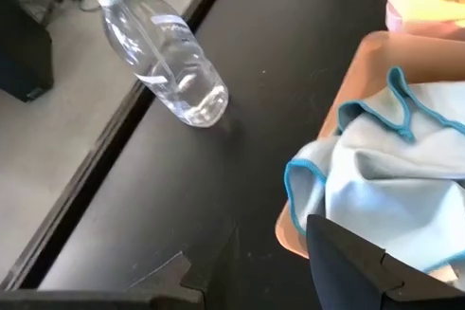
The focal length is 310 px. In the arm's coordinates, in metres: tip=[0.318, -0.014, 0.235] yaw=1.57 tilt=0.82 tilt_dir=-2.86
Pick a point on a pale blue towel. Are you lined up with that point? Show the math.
Pale blue towel: pixel (414, 171)
Where the gripper would land, going straight down: (323, 284)
Error right in the image ≈ 0.086 m
Error up in the image ≈ 0.074 m
Image right, in the arm's axes = (cos(yaw), sin(yaw)) = (cos(1.57), sin(1.57)) = (0.001, 1.000)
Image up, in the arm's axes = (-sin(yaw), cos(yaw)) = (-1.000, 0.001)
Move = error right × image right + error up × image up = 0.086 × (0.001, 1.000) + 0.074 × (-1.000, 0.001) = (-0.074, 0.086) m
New position = tip + move = (0.318, -0.014) + (-0.074, 0.086) = (0.244, 0.072) m
Length of the move = √((-0.074)² + 0.086²) = 0.113 m
Lined up (within 0.02 m)? 0.113 ≥ 0.02, so no
